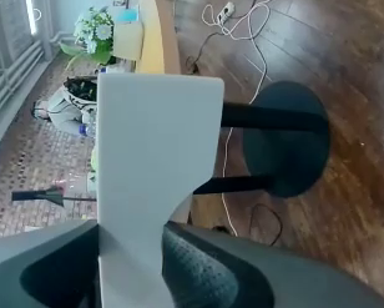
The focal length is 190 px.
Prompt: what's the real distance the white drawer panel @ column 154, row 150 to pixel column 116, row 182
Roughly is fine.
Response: I'd say 1 inch.

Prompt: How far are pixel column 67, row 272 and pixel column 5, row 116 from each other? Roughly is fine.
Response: I get 120 inches.

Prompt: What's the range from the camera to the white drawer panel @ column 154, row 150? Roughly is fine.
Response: It's roughly 4 inches from the lens.

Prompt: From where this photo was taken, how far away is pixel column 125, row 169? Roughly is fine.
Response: 3 inches, roughly.

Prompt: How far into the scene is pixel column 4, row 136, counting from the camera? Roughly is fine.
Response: 64 inches.

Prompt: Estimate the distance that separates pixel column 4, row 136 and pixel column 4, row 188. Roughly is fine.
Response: Around 32 inches, point to point.

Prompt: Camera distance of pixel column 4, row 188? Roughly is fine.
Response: Pixel column 4, row 188 sits about 53 inches away.

